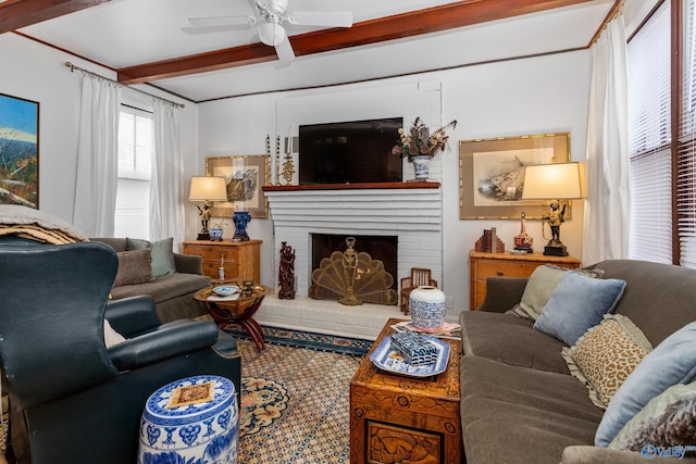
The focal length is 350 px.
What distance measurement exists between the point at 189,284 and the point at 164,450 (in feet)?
7.46

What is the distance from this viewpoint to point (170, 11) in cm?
256

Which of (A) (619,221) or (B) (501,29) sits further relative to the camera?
(B) (501,29)

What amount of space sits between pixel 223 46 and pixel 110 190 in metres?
1.84

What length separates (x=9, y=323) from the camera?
1.07 metres

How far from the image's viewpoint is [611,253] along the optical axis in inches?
95.9

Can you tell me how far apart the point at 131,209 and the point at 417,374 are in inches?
149

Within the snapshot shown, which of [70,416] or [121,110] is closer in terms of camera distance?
[70,416]

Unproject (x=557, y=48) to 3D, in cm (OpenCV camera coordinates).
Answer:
(189, -166, 313)

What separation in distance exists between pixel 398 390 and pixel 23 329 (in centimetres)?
126

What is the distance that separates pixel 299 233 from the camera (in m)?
4.02

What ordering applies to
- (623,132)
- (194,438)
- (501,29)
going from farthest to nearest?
(501,29)
(623,132)
(194,438)

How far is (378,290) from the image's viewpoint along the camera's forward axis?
145 inches

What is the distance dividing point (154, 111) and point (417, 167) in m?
3.06

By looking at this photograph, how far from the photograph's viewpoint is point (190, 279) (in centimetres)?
337

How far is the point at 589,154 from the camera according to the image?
111 inches

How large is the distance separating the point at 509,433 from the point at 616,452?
33 centimetres

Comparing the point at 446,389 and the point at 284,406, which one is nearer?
the point at 446,389

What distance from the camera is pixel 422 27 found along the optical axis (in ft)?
8.55

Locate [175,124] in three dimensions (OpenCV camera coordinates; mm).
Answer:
(-2104, -1314, 4246)

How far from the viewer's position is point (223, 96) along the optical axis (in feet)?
14.5

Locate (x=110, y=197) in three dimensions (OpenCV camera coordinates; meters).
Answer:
(-2.41, -0.35, 3.53)

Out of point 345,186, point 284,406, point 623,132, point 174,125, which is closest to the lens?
point 284,406
